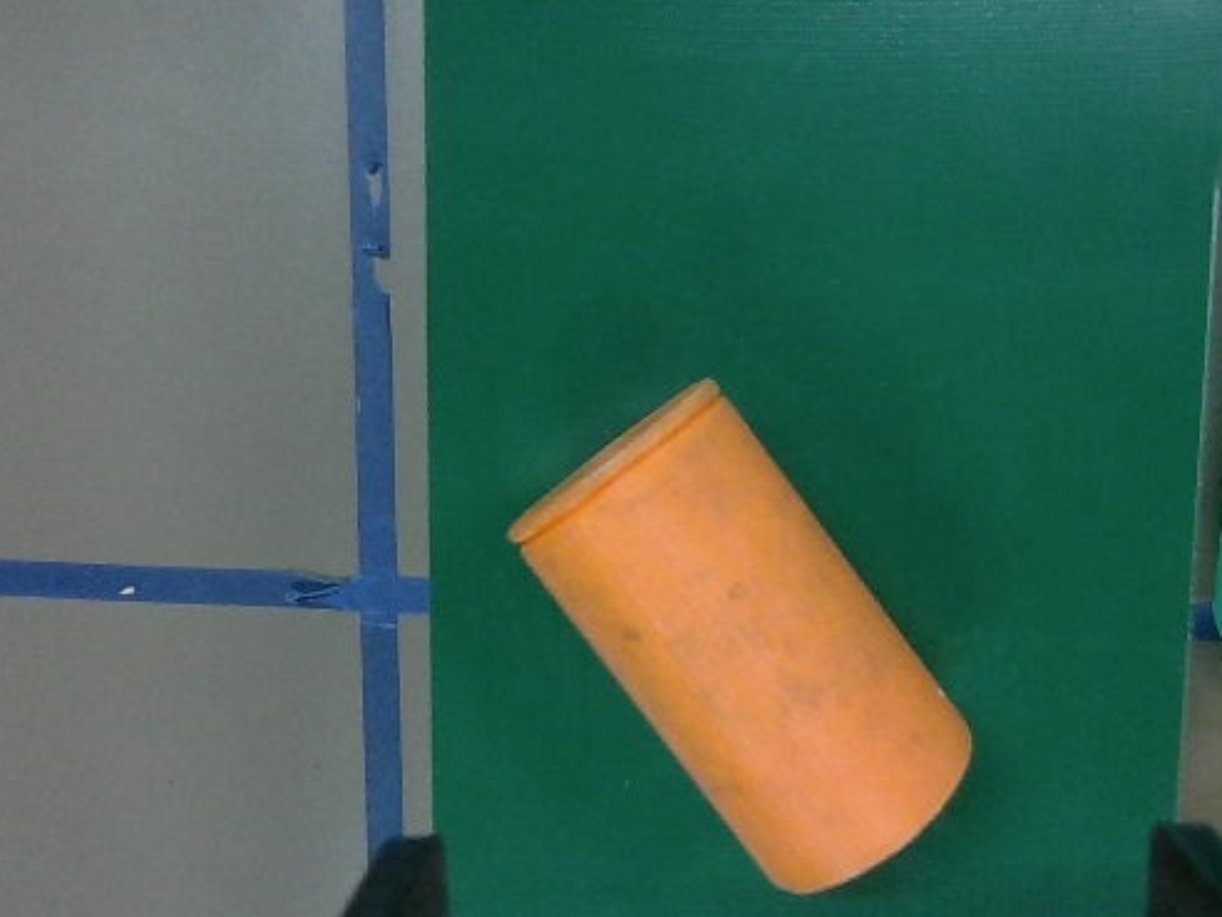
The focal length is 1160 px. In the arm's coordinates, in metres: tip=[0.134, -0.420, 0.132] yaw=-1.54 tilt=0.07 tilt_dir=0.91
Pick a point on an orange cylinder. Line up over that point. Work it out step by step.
Orange cylinder: pixel (751, 642)
Going straight down, the gripper lands at: (787, 778)
Gap right in the picture ≈ -0.005 m
Gap up in the picture ≈ 0.023 m
Picture right, in the arm's axes = (cos(yaw), sin(yaw)) = (cos(-1.54), sin(-1.54)) = (0.031, -1.000)
Picture up, in the arm's axes = (-sin(yaw), cos(yaw)) = (1.000, 0.031)
Move = gap right × picture right + gap up × picture up = -0.005 × (0.031, -1.000) + 0.023 × (1.000, 0.031) = (0.023, 0.006) m
New position = tip + move = (0.134, -0.420) + (0.023, 0.006) = (0.157, -0.414) m
Length of the move = √(0.023² + 0.006²) = 0.024 m
Already lined up (within 0.02 m)? 0.024 ≥ 0.02, so no
